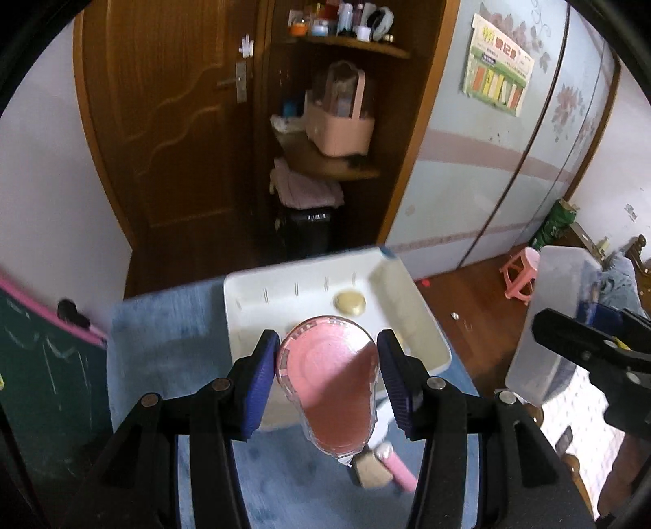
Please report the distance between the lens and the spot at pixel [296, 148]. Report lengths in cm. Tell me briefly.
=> The spot at pixel [296, 148] is at a depth of 79.9cm.
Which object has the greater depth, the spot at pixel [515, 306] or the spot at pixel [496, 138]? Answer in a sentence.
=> Of the pair the spot at pixel [515, 306] and the spot at pixel [496, 138], the one farther out is the spot at pixel [515, 306].
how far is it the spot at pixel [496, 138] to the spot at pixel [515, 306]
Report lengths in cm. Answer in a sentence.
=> The direct distance between the spot at pixel [496, 138] and the spot at pixel [515, 306] works out to 121.4cm.
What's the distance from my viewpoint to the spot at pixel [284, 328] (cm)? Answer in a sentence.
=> The distance between the camera and the spot at pixel [284, 328] comes out to 42.2cm.
